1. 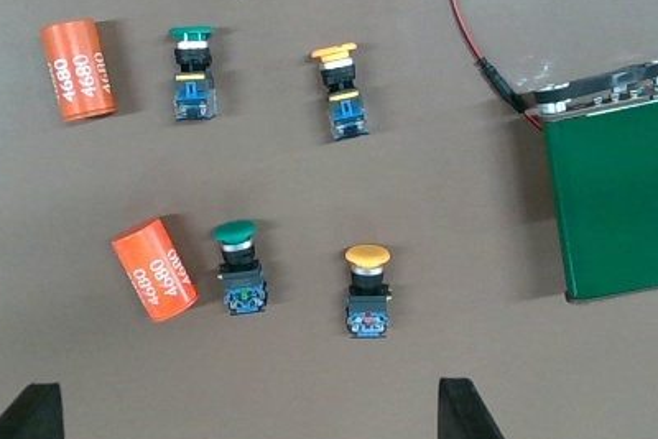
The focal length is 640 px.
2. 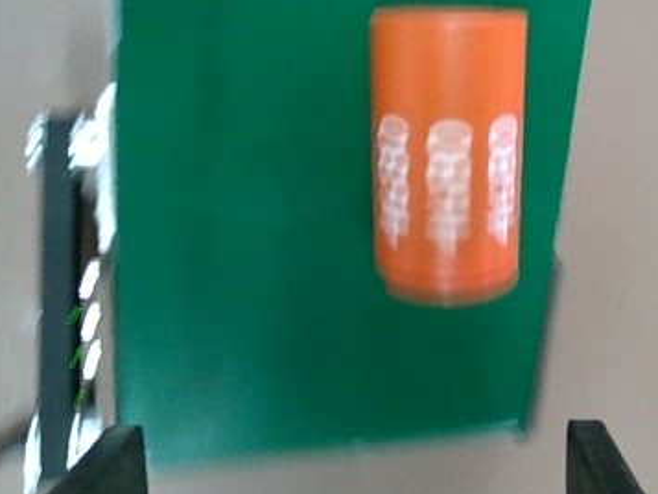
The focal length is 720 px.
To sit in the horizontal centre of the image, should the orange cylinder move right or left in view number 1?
right
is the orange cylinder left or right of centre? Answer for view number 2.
right
